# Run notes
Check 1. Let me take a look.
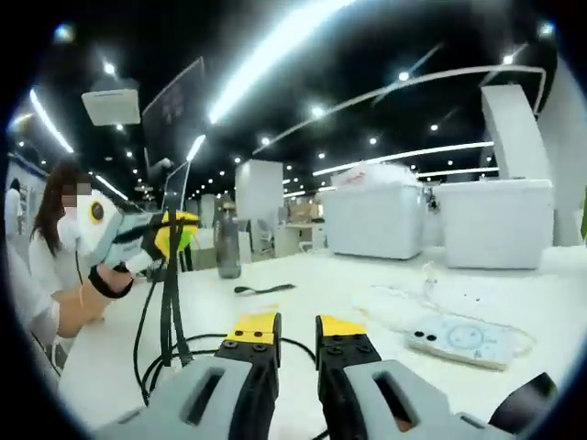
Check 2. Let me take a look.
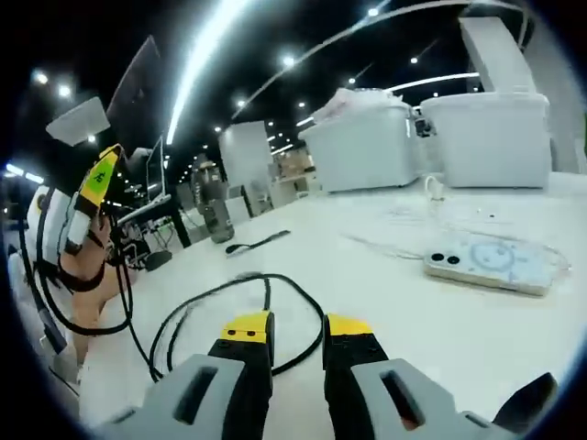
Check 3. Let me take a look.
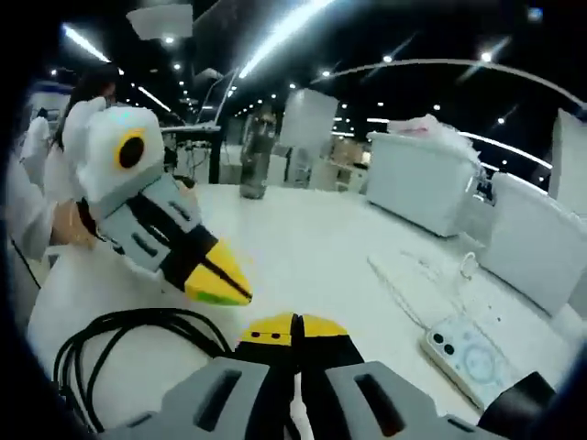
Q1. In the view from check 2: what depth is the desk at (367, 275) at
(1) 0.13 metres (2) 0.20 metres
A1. 2

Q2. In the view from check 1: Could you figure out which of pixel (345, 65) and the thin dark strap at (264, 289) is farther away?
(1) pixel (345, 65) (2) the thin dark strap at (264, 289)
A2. 1

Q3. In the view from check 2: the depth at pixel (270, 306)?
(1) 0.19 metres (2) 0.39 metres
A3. 1

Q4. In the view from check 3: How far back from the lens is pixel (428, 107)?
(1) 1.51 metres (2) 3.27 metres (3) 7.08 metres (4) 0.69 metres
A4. 2

